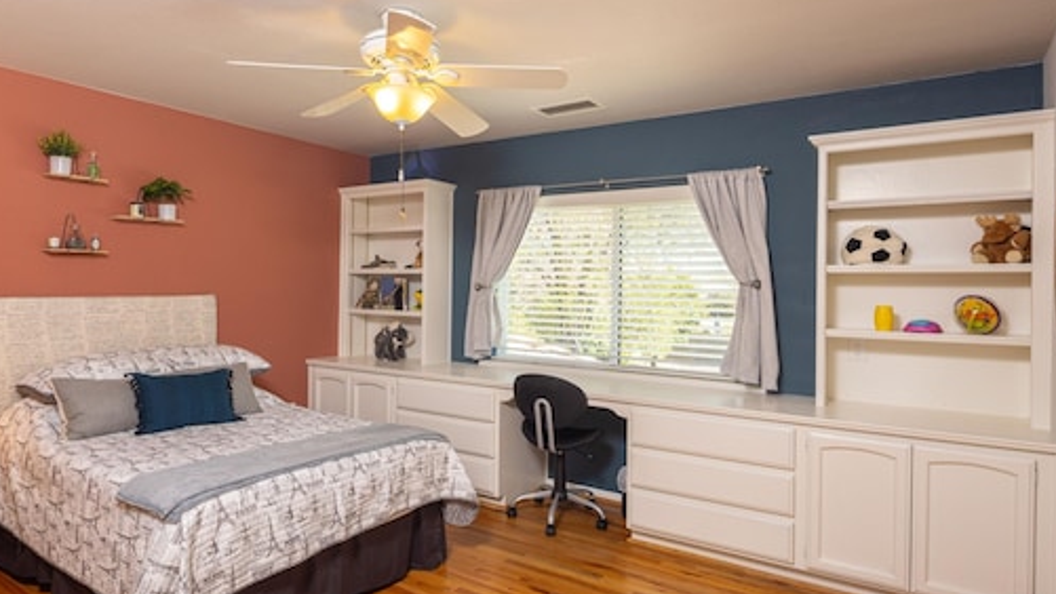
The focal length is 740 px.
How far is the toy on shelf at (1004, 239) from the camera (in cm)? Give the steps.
Edges: (970, 248), (1031, 248)
True size ≈ 27.9 cm
Apparent size = 1031 - 970 = 61 px
Distance from the camera = focal length * true size / apparent size = 740 * 27.9 / 61 = 338.5 cm
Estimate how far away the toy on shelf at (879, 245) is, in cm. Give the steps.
Edges: (841, 245), (908, 245)
True size ≈ 33.5 cm
Apparent size = 908 - 841 = 67 px
Distance from the camera = focal length * true size / apparent size = 740 * 33.5 / 67 = 370.0 cm
